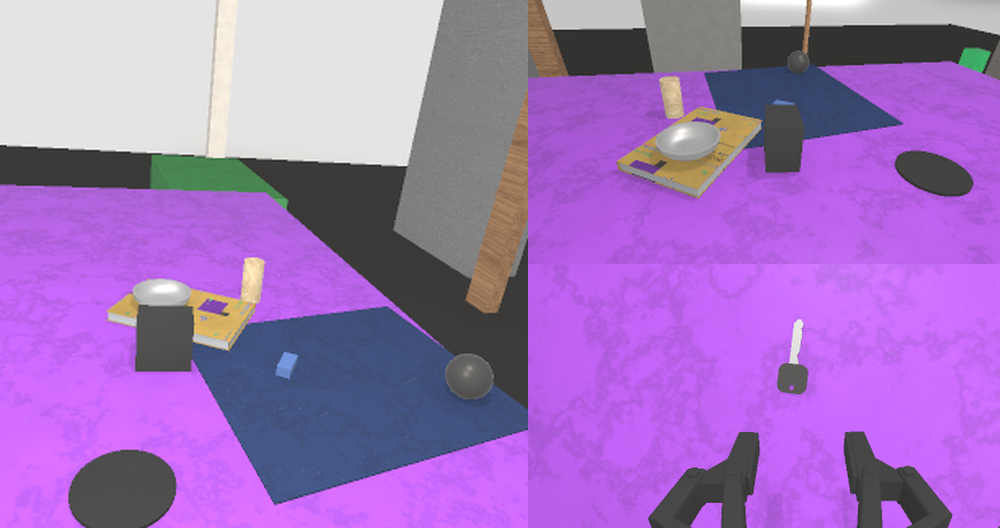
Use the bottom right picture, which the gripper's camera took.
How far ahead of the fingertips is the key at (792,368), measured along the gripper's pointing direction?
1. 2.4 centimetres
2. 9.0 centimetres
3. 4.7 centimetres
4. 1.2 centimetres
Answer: 2
